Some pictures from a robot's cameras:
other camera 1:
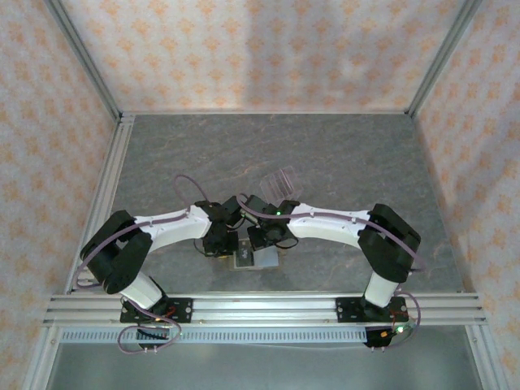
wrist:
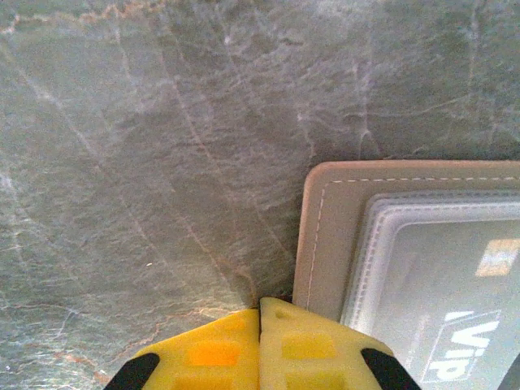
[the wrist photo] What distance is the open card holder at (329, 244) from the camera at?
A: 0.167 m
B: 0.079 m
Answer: B
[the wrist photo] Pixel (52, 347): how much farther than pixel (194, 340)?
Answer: 0.023 m
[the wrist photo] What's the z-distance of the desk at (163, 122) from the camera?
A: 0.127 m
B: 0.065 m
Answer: B
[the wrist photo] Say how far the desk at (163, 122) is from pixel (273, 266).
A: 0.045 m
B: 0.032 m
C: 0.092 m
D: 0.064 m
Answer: A
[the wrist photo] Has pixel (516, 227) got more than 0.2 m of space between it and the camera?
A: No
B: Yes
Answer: A
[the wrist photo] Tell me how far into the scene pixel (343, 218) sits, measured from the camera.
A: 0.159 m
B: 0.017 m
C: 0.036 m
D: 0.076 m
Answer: D
